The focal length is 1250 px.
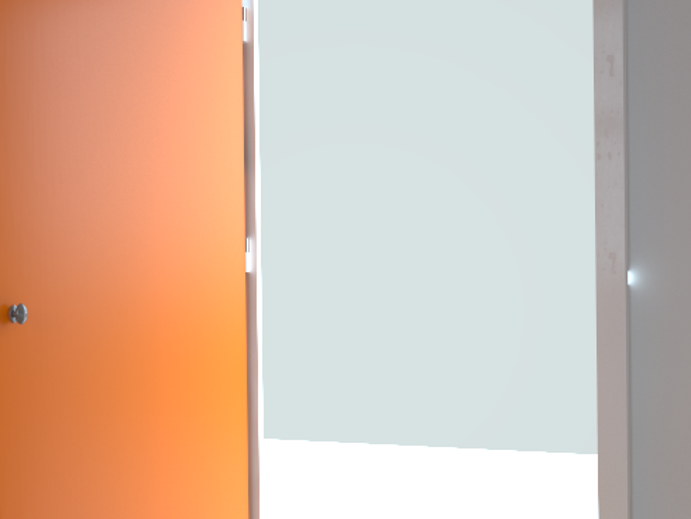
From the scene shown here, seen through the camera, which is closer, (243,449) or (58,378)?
(58,378)

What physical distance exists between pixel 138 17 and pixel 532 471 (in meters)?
12.5

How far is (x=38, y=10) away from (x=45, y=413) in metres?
0.80

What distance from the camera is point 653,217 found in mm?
2792

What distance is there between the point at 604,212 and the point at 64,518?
4.39 ft

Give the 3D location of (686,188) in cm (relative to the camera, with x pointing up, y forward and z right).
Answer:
(15, 276, 74)

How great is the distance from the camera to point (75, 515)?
2.53 metres

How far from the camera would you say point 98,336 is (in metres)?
2.61

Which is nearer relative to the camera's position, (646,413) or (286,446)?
(646,413)

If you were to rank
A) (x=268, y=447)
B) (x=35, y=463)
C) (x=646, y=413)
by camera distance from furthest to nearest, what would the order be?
(x=268, y=447)
(x=646, y=413)
(x=35, y=463)

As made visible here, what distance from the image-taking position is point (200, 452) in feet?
9.62

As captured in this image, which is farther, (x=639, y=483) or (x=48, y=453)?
(x=639, y=483)

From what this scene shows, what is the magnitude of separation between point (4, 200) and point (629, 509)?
1.51m

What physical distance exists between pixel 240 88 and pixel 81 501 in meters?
1.12

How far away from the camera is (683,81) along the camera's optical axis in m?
2.77

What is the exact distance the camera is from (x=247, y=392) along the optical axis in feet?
10.3

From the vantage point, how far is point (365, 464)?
15.3 meters

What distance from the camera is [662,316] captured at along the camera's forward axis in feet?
9.13

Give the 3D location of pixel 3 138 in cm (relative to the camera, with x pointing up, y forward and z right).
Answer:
(23, 237, -65)

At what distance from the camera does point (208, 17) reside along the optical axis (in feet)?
9.83

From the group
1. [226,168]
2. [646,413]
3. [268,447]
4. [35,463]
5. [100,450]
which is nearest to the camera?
[35,463]

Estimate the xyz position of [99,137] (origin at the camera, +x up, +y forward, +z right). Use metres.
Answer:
(0.26, 2.63, -0.52)

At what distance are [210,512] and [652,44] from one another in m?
1.48
